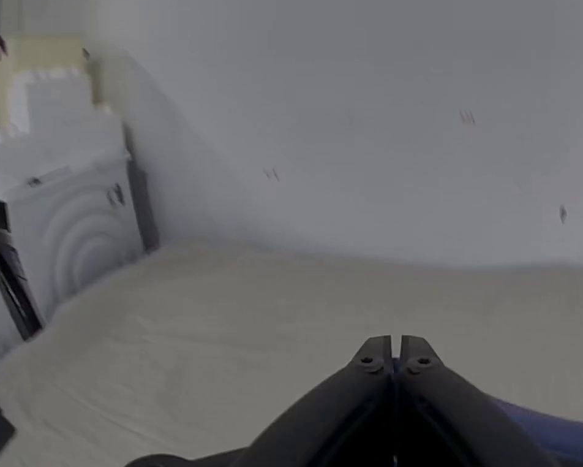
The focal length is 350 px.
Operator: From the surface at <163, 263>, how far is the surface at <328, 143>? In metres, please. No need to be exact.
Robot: approx. 0.69 metres
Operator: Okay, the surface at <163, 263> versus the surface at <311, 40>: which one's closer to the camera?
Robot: the surface at <311, 40>
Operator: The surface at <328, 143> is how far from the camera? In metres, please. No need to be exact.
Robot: approx. 1.09 metres
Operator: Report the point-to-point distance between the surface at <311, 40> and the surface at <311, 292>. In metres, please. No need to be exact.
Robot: approx. 0.76 metres
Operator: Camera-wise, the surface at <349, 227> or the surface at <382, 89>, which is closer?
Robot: the surface at <382, 89>
